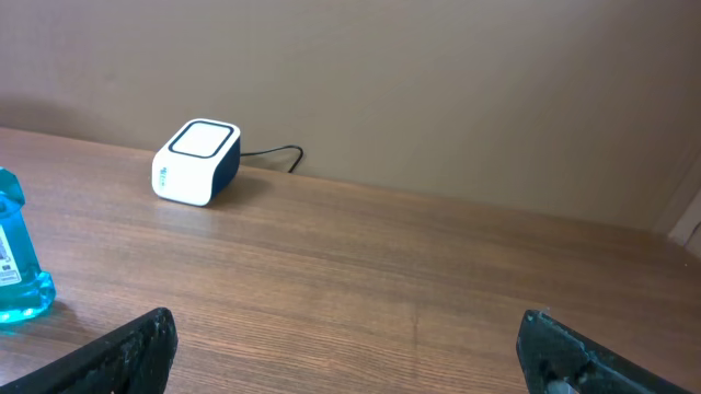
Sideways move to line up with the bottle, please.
Left: 10.1 inches

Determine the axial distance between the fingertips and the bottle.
6.0 inches

